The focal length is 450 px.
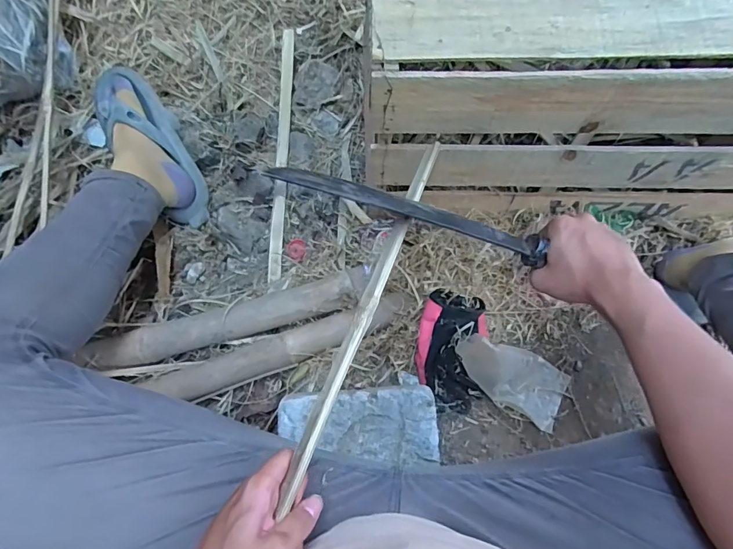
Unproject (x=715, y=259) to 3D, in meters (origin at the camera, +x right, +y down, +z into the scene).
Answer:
(0.477, -0.020, 0.610)

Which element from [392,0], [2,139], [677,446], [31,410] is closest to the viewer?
[677,446]

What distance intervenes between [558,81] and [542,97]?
0.071 feet

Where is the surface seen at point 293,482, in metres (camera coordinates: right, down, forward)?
(-0.057, 0.162, 0.348)

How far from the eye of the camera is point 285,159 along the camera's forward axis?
0.784 meters

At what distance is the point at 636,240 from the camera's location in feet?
2.287

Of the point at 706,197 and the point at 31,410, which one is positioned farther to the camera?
the point at 706,197

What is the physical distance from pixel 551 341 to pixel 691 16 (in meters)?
0.434

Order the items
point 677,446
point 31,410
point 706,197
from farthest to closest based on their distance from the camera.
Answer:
point 706,197 > point 31,410 > point 677,446

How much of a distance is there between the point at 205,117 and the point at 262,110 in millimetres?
107

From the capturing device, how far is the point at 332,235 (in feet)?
2.401

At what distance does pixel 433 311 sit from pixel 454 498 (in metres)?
0.299

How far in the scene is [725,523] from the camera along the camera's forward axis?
0.287m

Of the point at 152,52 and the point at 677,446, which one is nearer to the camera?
the point at 677,446

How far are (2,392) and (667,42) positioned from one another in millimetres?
676

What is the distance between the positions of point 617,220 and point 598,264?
12.48 inches

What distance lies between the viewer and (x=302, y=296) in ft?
2.156

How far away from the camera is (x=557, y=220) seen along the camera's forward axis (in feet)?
1.509

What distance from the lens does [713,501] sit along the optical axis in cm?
29.7

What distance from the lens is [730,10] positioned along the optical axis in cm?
43.2

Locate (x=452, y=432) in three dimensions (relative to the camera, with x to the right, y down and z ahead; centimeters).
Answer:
(12.4, 23.0, 64.6)

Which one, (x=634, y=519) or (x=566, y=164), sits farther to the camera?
(x=566, y=164)

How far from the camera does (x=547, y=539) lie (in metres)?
0.359
